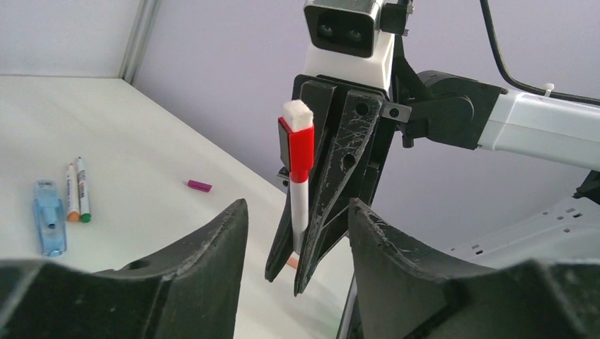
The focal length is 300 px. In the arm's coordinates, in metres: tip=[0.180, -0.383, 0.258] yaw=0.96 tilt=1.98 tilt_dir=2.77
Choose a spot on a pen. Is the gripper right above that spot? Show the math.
Pen: at (296, 128)
Going straight down, the gripper lands at: (298, 206)
Offset right in the image: about -0.021 m
Offset up in the image: about -0.012 m (measured in the arm's xy plane; from this camera angle, the point appears above the landing spot)
Image right, in the arm's axes = (cos(yaw), sin(yaw)) = (cos(0.96), sin(0.96)) = (0.574, 0.819)
Image up, in the arm's axes = (-sin(yaw), cos(yaw)) = (-0.819, 0.574)
Move = offset right * image right + offset up * image up = -0.021 * (0.574, 0.819) + (-0.012) * (-0.819, 0.574) = (-0.002, -0.024) m
New position = tip + move = (0.180, -0.383) + (-0.002, -0.024) = (0.178, -0.407) m
Length of the move = sqrt((-0.002)^2 + (-0.024)^2) = 0.024 m
Lined up (within 0.02 m)? 0.024 >= 0.02, so no
